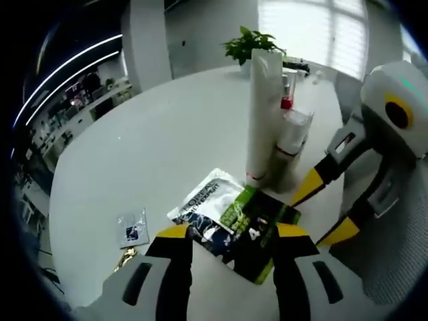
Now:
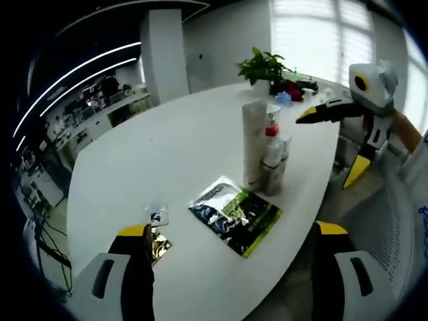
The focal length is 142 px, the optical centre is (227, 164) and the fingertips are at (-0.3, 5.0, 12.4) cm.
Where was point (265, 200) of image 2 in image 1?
[278, 201]
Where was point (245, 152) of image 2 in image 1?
[252, 130]
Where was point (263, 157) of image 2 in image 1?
[278, 139]
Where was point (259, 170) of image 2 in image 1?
[271, 159]
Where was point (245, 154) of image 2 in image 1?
[252, 133]
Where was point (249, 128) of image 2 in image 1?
[262, 91]
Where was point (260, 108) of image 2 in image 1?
[275, 65]
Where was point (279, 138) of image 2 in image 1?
[299, 111]
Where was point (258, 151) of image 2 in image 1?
[270, 130]
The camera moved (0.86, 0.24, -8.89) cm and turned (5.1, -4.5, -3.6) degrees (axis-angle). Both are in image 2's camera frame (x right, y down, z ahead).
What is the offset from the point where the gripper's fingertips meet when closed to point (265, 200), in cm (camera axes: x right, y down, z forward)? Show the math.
In image 1: (278, 201)
Lens distortion: small
With the camera's turn undone = (278, 201) rotated by (-5.1, 4.5, 3.6) degrees = (290, 220)
Shift in x = 290 - 265 = 25 px
Pixels from centre = 290 - 227 = 63 px
Depth = (focal length * move right - pixels from centre * move ahead) / shift = (142 * 0.86 - 63 * (-8.89)) / 25 = (122.12 - (-560.07)) / 25 = 682.19 / 25 = 27.3 cm
Right of the camera ≈ 7.7 cm
Down from the camera ≈ 7.3 cm
From the fingertips = (right, down, depth) - fingertips = (7.7, 7.3, 27.3) - (-0.3, 5.0, 12.4) = (8.0, 2.3, 14.9) cm
Is that point where the fingertips would close? no
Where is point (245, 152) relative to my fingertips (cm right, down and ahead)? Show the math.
In image 1: (252, 130)
Lens distortion: small
With the camera's turn undone = (252, 130) rotated by (-5.1, 4.5, 3.6) degrees = (265, 145)
Shift in x = 265 - 245 = 20 px
Pixels from centre = 265 - 227 = 38 px
Depth = (focal length * move right - pixels from centre * move ahead) / shift = (142 * 0.86 - 38 * (-8.89)) / 20 = (122.12 - (-337.82)) / 20 = 459.94 / 20 = 23.0 cm
Right of the camera ≈ 3.0 cm
Down from the camera ≈ -2.1 cm
From the fingertips = (right, down, depth) - fingertips = (3.0, -2.1, 23.0) - (-0.3, 5.0, 12.4) = (3.3, -7.1, 10.6) cm
Is that point where the fingertips would close? no
